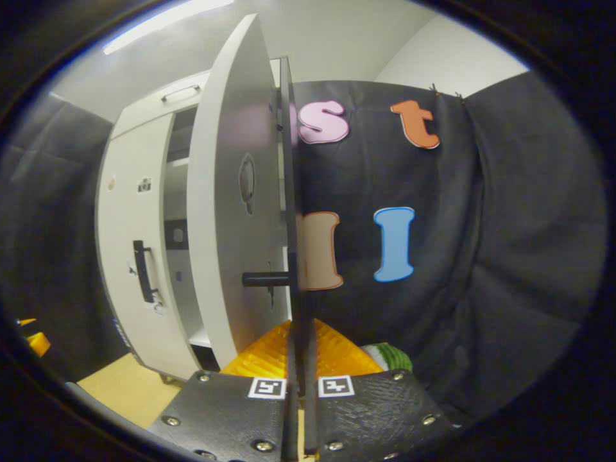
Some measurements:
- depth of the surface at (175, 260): 65 cm.
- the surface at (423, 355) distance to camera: 75 cm.
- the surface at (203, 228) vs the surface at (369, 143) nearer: The surface at (203, 228).
